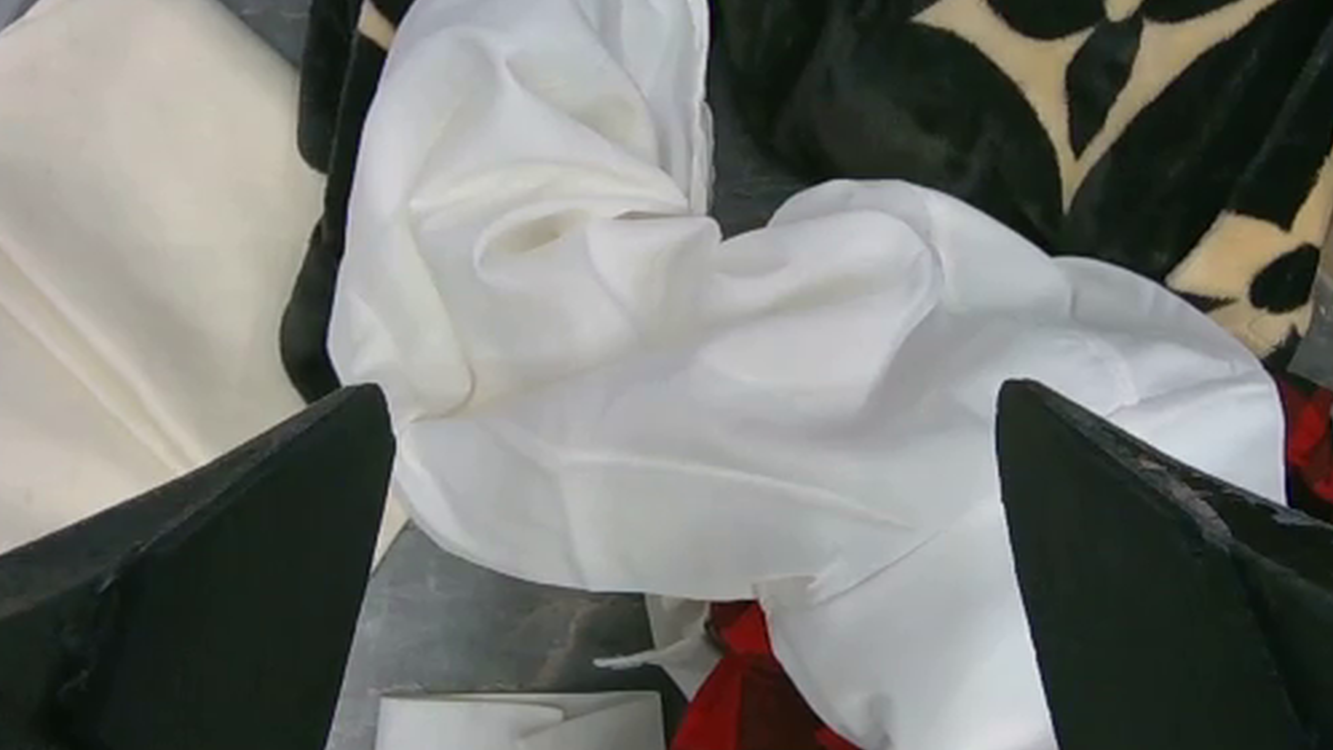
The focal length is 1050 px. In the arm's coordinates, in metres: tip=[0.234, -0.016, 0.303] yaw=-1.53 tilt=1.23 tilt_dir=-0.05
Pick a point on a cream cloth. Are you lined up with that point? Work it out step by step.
Cream cloth: pixel (65, 271)
Where the gripper would land, going straight down: (559, 531)
Gap right in the picture ≈ -0.183 m
Gap up in the picture ≈ 0.103 m
Picture right, in the arm's axes = (cos(yaw), sin(yaw)) = (cos(-1.53), sin(-1.53)) = (0.041, -0.999)
Picture up, in the arm's axes = (-sin(yaw), cos(yaw)) = (0.999, 0.041)
Move = gap right * picture right + gap up * picture up = -0.183 * (0.041, -0.999) + 0.103 * (0.999, 0.041) = (0.095, 0.187) m
New position = tip + move = (0.234, -0.016) + (0.095, 0.187) = (0.329, 0.171) m
Distance to move = sqrt(0.095^2 + 0.187^2) = 0.210 m
Lined up (within 0.02 m)? 0.210 >= 0.02, so no
